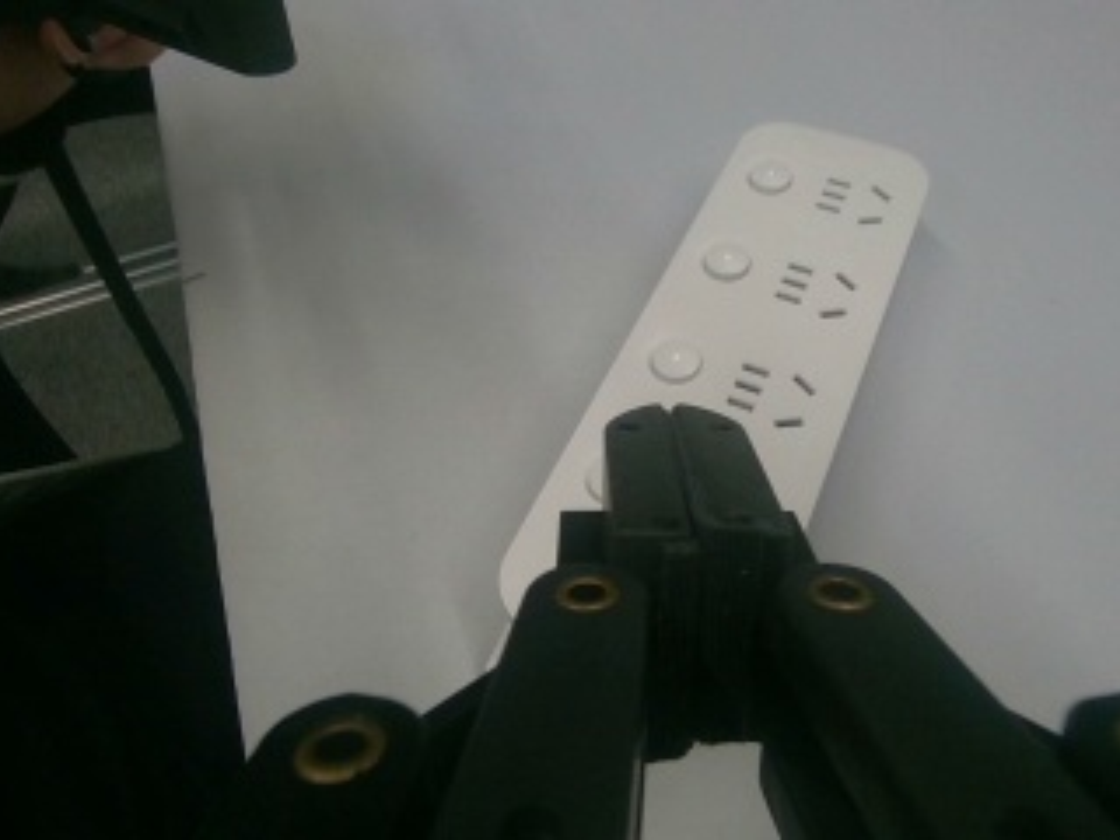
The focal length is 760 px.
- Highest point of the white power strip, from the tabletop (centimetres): 3.3
